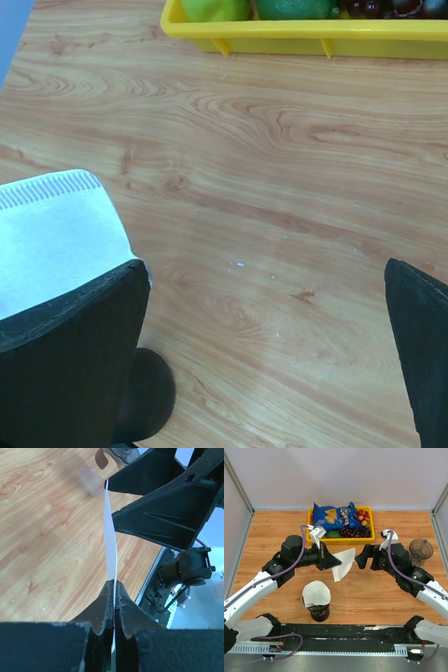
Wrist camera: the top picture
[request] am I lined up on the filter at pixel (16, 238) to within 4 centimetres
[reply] no
